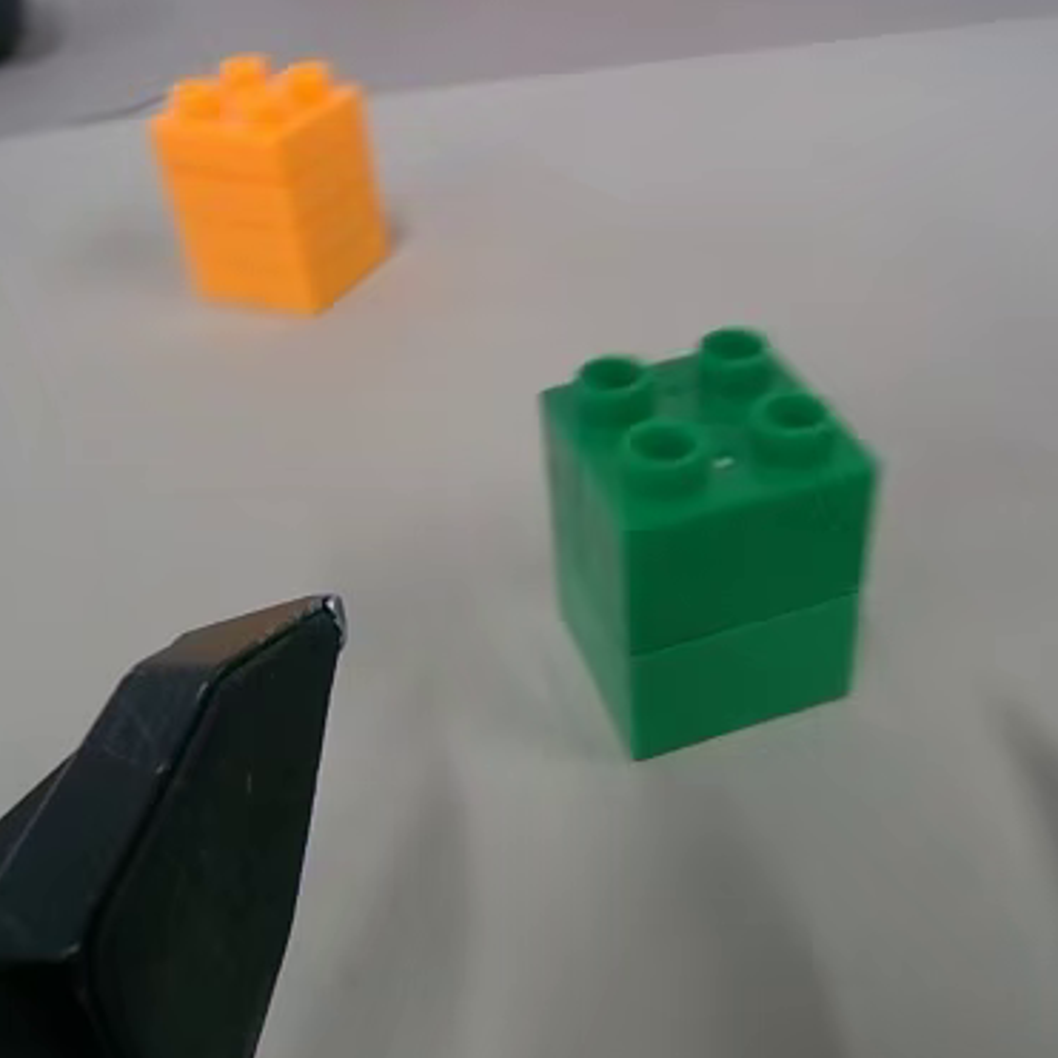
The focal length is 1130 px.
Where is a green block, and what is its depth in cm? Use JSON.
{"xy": [708, 489], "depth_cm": 12.7}
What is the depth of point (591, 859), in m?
0.130
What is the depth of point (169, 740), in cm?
7.1
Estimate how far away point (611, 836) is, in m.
0.132
